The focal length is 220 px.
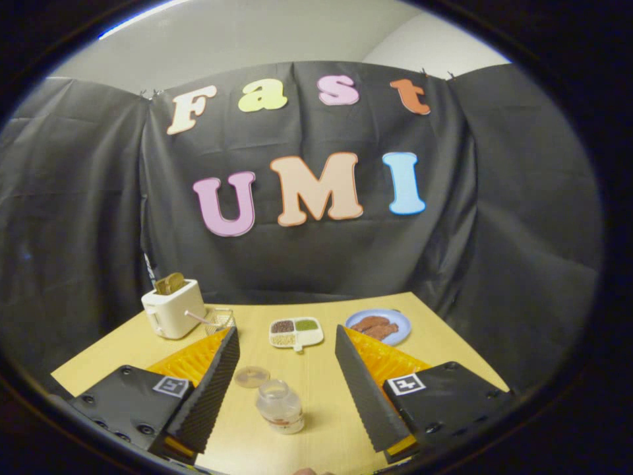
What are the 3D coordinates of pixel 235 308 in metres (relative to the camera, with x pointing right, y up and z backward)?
(-0.316, -0.320, -0.765)

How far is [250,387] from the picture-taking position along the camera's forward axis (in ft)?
1.118

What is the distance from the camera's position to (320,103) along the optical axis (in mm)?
806

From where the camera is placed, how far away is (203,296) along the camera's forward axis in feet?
3.102

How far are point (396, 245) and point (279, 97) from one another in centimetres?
93.3

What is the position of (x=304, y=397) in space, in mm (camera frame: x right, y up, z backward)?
(-13, -368, -320)

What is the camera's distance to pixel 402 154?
825mm

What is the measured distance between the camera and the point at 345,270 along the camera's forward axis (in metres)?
0.906

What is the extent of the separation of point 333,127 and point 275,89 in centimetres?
38.7

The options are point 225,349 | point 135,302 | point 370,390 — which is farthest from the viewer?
point 135,302

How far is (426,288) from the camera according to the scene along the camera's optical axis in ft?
2.784

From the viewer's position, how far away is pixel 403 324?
0.555m

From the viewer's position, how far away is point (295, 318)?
0.657m

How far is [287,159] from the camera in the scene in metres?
0.836

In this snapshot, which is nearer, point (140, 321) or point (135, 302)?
point (140, 321)

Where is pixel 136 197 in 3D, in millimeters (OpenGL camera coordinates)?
(-948, 263, -843)

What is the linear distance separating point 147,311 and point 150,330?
0.154 m

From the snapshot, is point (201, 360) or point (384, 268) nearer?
point (201, 360)

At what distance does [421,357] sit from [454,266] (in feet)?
1.881

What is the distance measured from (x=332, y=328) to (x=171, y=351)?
19.78 inches

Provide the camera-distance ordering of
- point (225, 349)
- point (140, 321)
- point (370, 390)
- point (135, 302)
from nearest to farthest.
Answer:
point (370, 390)
point (225, 349)
point (140, 321)
point (135, 302)

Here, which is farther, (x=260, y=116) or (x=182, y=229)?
(x=182, y=229)

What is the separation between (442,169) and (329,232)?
0.621 metres
